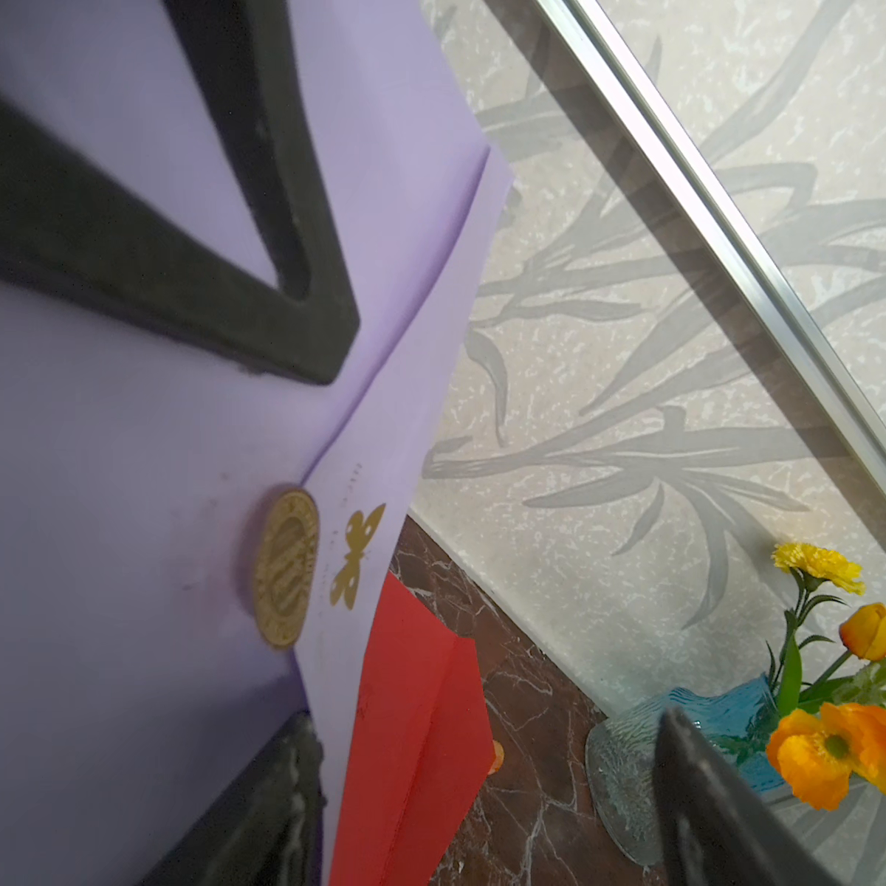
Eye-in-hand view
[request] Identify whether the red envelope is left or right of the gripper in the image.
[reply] left
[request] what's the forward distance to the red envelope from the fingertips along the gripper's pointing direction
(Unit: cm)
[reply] 17.5 cm
